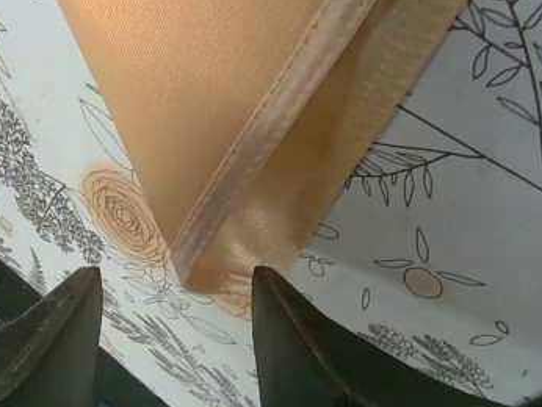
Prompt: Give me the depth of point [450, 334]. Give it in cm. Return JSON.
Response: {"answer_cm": 15.2}

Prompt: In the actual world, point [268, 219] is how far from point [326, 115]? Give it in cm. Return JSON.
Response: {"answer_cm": 3.7}

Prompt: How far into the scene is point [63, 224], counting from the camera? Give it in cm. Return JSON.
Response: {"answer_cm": 22.9}

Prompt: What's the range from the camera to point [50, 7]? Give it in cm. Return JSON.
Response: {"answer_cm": 15.7}

